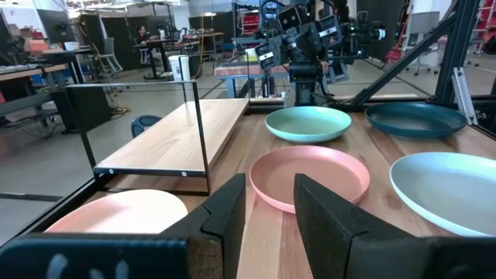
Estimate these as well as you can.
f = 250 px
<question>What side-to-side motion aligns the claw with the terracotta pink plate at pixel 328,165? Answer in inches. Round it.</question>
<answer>Something like 5 inches to the right.</answer>
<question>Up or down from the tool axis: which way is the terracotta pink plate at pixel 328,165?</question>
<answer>Go down.</answer>
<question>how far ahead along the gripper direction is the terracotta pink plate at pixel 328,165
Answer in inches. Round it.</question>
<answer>Approx. 13 inches.</answer>
